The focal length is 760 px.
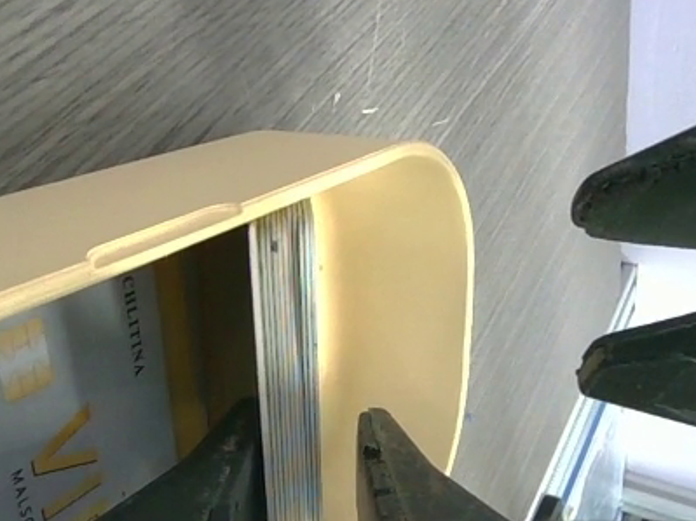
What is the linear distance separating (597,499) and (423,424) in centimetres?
51.9

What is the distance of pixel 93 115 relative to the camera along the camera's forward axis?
0.425 ft

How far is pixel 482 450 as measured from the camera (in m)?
0.35

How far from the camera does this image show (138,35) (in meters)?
0.14

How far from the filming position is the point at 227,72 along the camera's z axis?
0.16m

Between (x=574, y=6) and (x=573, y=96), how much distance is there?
43 millimetres

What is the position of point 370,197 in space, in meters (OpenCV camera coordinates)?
(0.005, -0.014, 0.170)

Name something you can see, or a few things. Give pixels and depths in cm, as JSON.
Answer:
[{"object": "oval tan tray", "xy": [18, 272], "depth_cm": 7.4}]

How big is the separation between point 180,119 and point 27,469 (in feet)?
0.23

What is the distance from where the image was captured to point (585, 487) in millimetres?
571

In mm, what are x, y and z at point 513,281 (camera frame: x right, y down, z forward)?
(76, 10, 349)

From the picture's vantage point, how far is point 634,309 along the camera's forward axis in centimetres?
63.3

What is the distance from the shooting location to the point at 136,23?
0.14m

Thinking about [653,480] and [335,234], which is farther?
[653,480]

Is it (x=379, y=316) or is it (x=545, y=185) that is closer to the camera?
(x=379, y=316)

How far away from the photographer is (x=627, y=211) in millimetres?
149

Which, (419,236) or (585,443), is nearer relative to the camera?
(419,236)

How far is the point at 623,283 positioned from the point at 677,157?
481mm
